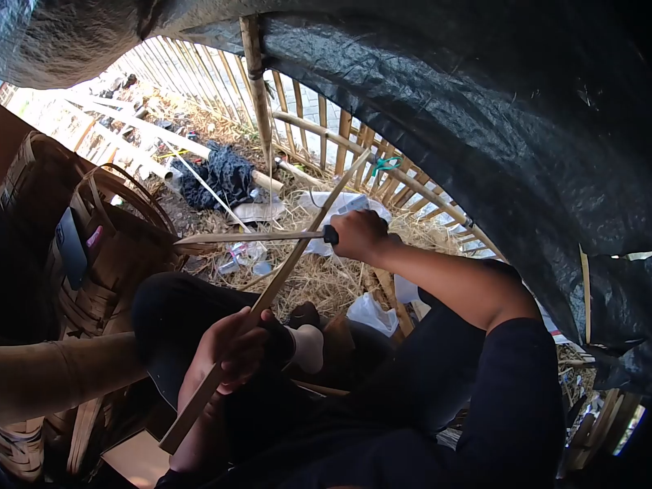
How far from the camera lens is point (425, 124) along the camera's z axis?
1.576 feet

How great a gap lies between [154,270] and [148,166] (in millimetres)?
1259

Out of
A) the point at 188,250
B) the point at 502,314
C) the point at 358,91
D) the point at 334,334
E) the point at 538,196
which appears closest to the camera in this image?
the point at 502,314

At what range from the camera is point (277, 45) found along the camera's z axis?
0.534 metres

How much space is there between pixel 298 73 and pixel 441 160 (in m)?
0.494

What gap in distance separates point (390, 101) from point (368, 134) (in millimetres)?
332

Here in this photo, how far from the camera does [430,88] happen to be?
0.416 m

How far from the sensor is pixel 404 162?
0.840 meters

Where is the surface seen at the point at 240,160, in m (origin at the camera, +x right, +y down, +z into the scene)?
(-0.435, -0.434, 1.183)

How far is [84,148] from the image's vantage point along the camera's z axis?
127.9cm

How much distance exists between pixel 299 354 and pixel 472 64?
732mm

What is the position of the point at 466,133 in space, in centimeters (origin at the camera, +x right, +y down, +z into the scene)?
(29.4, -22.1, 41.7)

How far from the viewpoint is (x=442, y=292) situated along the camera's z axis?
36.0 cm

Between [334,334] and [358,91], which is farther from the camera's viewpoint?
[334,334]

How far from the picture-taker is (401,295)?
2.748 feet

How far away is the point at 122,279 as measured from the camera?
339mm

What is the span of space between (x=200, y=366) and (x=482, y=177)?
717 millimetres

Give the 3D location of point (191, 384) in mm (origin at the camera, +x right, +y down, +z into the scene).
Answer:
(-159, 175, 240)

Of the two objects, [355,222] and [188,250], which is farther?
[188,250]

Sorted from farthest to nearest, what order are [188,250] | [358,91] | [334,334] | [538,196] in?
[334,334] → [188,250] → [358,91] → [538,196]

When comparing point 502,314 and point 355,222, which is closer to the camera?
point 502,314

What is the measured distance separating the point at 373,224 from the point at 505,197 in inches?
16.93

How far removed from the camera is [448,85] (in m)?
0.393
